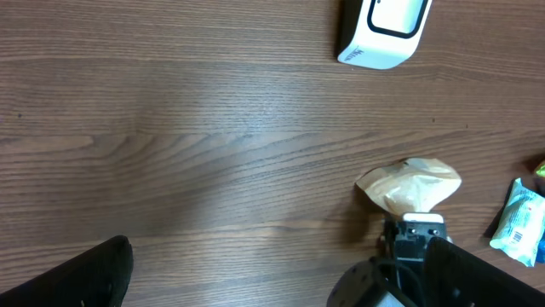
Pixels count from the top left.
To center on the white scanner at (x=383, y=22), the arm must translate right.
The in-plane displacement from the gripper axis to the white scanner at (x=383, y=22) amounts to 13.0 cm right and 6.9 cm up.
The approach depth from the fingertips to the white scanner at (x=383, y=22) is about 29.0 cm.
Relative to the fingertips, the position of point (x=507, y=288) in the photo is lower.
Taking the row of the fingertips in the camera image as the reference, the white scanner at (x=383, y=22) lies above it.
